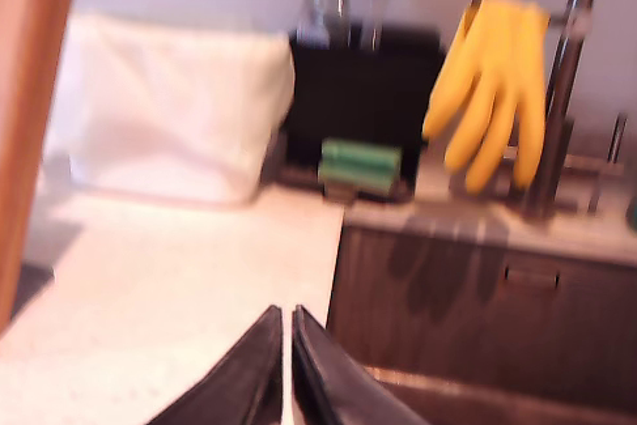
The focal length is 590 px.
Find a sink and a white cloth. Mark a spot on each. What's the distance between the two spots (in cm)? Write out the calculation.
Sink: pixel (504, 407), depth ≈ 75.6 cm
White cloth: pixel (170, 111), depth ≈ 59.2 cm
Gap in the image plane ≈ 52.7 cm
Depth gap = 75.6 - 59.2 = 16.4 cm
Total distance = sqrt(gap in the image plane^2 + depth gap^2) = sqrt(52.7^2 + 16.4^2) = 55.2 cm
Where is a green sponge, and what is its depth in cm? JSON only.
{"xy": [360, 162], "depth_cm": 73.3}
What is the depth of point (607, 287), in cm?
70.4
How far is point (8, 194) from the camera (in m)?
0.34
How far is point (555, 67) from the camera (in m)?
0.70
